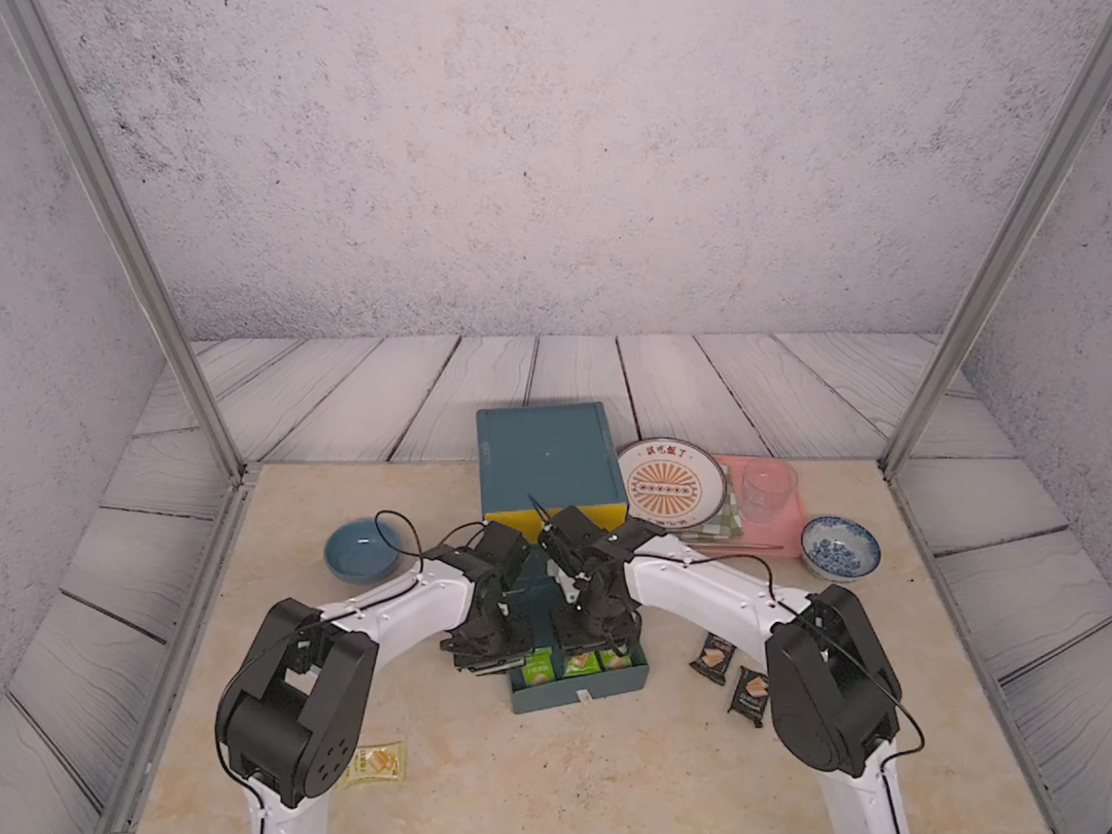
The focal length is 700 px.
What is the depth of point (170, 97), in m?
0.825
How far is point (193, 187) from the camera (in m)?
0.903
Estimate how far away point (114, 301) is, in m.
0.938
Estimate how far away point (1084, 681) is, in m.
0.859
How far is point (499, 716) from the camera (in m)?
0.937
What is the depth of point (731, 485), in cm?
117.0
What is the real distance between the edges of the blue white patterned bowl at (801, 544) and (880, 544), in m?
0.112
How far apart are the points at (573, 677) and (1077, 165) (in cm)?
89.1
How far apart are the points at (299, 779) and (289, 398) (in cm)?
80.2
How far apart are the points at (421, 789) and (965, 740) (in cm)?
71.3
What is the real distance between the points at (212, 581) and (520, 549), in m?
0.568
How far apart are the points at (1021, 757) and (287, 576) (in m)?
1.079
